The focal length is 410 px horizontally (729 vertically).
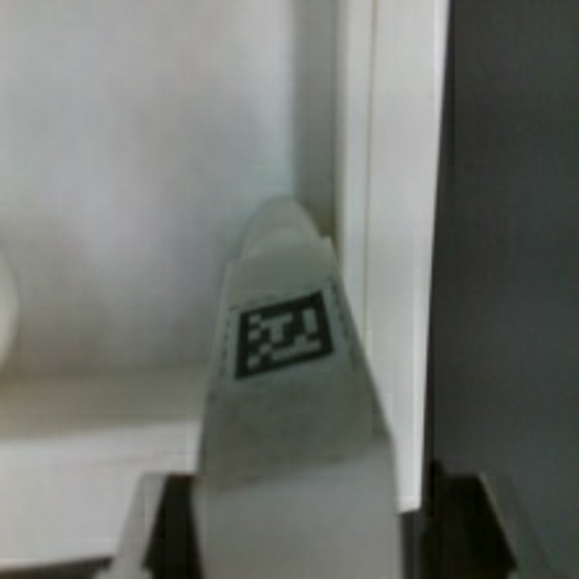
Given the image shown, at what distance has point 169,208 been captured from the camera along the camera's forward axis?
5.90 inches

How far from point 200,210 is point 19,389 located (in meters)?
0.077

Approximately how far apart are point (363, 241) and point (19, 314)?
12.8 centimetres

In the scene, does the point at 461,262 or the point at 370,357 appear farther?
the point at 461,262

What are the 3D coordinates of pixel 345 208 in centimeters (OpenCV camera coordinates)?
(1.6, -1.3, 12.6)

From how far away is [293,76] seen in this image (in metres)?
0.144

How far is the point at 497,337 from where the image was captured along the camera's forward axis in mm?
168

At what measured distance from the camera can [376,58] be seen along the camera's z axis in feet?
0.389

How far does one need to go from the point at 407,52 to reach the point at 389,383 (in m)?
0.060

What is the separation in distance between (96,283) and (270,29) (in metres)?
0.083

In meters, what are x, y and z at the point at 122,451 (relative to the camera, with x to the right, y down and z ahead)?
(-0.057, 0.031, 0.138)

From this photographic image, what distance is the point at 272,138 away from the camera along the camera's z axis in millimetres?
147

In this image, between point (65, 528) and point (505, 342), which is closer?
point (65, 528)

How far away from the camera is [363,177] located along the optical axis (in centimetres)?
12.5

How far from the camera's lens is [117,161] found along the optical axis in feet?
0.479

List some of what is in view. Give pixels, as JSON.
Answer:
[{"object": "leg", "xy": [290, 389]}]

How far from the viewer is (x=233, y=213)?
152 millimetres
